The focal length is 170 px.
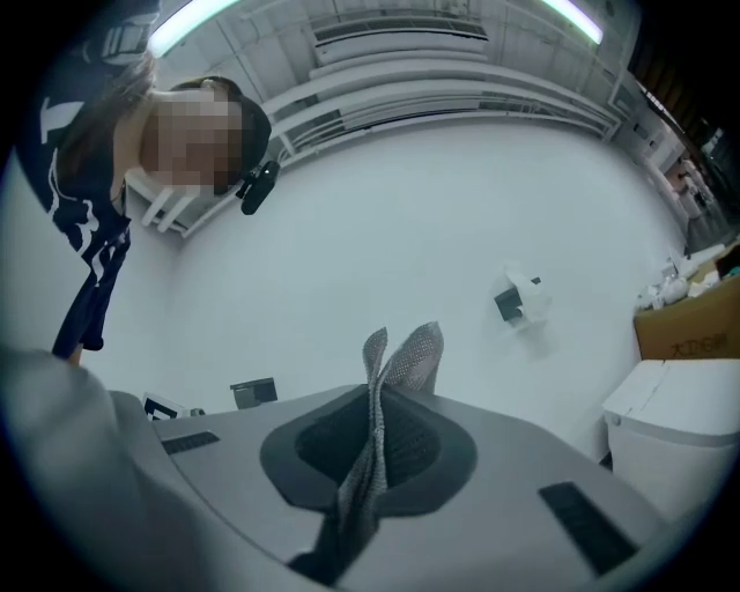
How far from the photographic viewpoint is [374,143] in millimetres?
1097

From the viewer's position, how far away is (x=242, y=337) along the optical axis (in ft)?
2.649

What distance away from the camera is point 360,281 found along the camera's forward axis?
77.1 centimetres

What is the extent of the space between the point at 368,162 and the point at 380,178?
229 mm

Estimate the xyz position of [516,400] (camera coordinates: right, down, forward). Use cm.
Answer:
(55.0, 40.1, 50.7)

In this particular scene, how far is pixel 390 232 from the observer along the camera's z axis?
0.818 m

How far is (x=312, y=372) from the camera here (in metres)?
0.687

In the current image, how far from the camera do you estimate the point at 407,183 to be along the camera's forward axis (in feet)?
2.965

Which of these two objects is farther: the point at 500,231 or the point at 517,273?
the point at 500,231

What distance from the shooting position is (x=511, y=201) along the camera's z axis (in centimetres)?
75.1

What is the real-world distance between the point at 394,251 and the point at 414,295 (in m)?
0.228

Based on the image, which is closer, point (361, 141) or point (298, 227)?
point (298, 227)

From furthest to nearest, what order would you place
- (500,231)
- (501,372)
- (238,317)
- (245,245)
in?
(245,245)
(238,317)
(500,231)
(501,372)

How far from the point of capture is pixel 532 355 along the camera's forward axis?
21.30 inches

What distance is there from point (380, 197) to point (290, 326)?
0.833m

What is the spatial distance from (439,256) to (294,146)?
4.603 ft

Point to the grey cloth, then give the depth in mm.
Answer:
(414,361), 114 mm

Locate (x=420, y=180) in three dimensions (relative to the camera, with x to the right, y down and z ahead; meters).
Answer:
(0.268, -0.680, 0.894)
